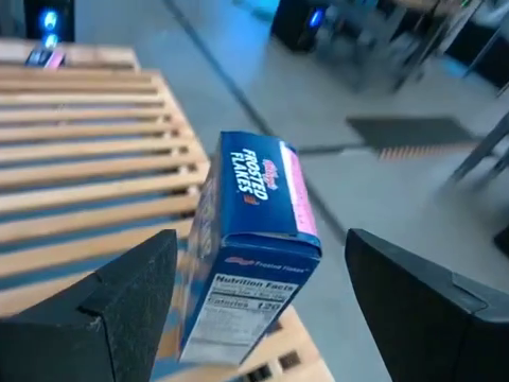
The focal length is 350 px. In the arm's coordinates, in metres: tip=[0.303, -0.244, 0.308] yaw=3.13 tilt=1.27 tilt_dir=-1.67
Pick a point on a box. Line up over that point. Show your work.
Box: at (252, 239)
Going straight down, the gripper lands: below the image
Offset right in the image ≈ 0.000 m
Offset up in the image ≈ 0.017 m
Image right, in the arm's axes = (cos(yaw), sin(yaw)) = (cos(3.13), sin(3.13)) = (-1.000, 0.012)
Image up, in the arm's axes = (-sin(yaw), cos(yaw)) = (-0.012, -1.000)
Move = offset right · image right + offset up · image up = 0.000 · (-1.000, 0.012) + 0.017 · (-0.012, -1.000) = (0.000, -0.017) m
Target = tip + move = (0.303, -0.244) + (0.000, -0.017) = (0.303, -0.261) m
Length of the move = √(0.000² + (-0.017)²) = 0.017 m
Lined up to begin with (within 0.02 m)? 0.017 < 0.02, so yes
